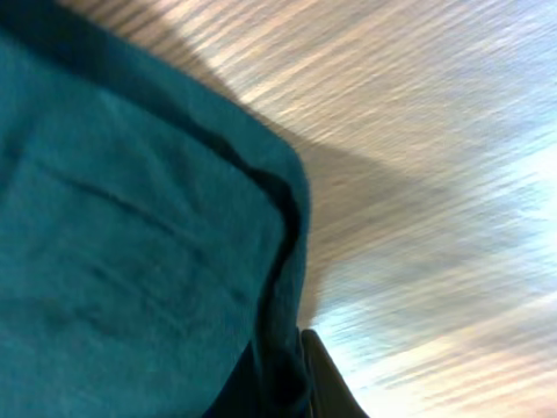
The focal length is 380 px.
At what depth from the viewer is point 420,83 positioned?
0.095m

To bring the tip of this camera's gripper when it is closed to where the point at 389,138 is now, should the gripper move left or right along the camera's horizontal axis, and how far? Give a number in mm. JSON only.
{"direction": "right", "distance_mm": 27}

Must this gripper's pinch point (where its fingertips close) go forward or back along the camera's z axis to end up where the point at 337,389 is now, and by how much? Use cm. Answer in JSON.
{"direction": "back", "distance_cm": 3.3}

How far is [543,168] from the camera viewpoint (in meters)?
0.096

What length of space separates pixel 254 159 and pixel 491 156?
63mm

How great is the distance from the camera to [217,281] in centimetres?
11.6

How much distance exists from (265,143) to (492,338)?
3.57 inches

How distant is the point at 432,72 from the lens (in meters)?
0.094

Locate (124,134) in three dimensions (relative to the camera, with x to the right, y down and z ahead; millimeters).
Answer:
(-43, -21, 108)

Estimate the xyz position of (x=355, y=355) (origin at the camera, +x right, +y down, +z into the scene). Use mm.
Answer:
(25, 48, 123)

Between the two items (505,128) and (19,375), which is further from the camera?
(19,375)

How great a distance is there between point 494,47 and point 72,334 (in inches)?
6.10

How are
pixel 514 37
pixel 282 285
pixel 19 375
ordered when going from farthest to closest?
pixel 19 375 → pixel 282 285 → pixel 514 37

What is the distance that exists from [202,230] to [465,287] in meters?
0.080

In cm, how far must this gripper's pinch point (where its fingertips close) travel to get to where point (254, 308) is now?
2.4

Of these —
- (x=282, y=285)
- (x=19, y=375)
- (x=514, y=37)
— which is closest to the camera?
(x=514, y=37)

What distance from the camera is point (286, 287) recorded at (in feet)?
0.365

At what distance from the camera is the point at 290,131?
0.104m

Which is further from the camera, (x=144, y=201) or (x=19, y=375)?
(x=19, y=375)

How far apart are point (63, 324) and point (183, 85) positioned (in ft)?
0.302

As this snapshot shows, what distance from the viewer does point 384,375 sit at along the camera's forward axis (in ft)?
0.404

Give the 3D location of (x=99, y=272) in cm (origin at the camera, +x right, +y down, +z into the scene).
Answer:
(-5.7, 2.0, 12.2)

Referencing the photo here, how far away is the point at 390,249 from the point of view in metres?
0.110

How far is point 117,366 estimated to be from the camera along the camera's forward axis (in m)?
0.132

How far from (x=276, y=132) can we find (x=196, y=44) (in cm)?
3.2

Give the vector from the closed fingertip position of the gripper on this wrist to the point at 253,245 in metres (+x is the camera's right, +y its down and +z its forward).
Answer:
(-0.010, -0.024, 0.016)

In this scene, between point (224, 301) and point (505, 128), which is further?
point (224, 301)
